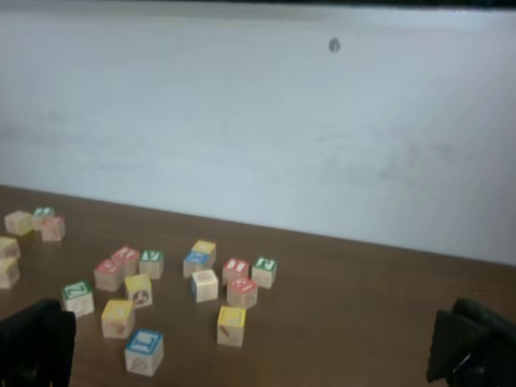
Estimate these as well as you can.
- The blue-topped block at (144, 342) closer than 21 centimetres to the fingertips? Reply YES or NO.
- NO.
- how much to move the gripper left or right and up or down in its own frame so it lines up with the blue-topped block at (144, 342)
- Left 9.8 centimetres, down 22.8 centimetres.
